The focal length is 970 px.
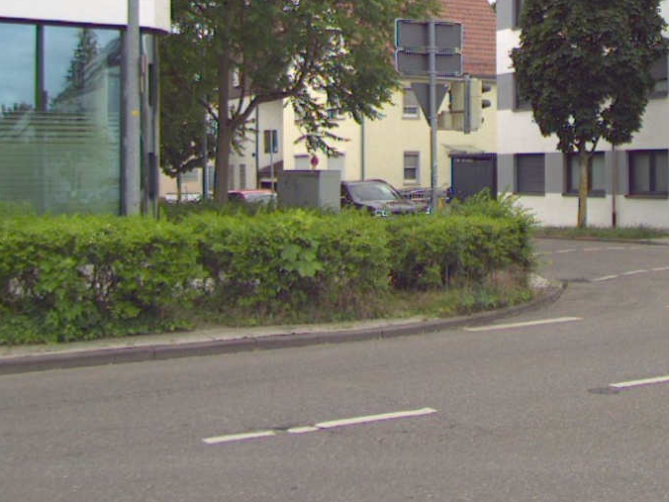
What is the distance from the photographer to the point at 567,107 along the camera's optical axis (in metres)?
26.5

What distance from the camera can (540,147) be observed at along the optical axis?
32.3 m

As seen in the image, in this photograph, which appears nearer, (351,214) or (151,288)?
(151,288)

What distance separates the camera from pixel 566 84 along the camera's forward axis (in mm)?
26049

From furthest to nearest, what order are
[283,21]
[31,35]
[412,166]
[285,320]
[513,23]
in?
[412,166] > [513,23] > [283,21] > [31,35] > [285,320]

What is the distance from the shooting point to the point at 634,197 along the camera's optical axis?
28682 millimetres

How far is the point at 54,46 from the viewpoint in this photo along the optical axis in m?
12.7

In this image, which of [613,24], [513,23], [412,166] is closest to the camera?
[613,24]

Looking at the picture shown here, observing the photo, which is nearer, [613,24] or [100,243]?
[100,243]

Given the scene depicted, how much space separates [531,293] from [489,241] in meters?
1.11

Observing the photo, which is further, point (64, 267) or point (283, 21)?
point (283, 21)

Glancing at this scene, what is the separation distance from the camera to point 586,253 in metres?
18.0

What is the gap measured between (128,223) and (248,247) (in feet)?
4.29

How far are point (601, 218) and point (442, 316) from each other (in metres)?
17.0

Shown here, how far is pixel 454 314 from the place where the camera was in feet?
35.9

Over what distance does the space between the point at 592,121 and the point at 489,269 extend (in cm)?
1597

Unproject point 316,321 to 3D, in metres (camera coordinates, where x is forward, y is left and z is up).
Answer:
(9.92, 0.17, -0.67)

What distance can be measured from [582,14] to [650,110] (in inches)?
177

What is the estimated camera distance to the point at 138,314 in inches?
380

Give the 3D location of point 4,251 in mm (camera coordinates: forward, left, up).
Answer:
(9053, 3012, 8)

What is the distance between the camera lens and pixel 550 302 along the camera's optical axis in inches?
466

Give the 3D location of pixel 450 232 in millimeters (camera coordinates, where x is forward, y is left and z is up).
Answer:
(11478, -1378, 222)

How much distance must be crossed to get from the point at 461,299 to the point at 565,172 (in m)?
21.5
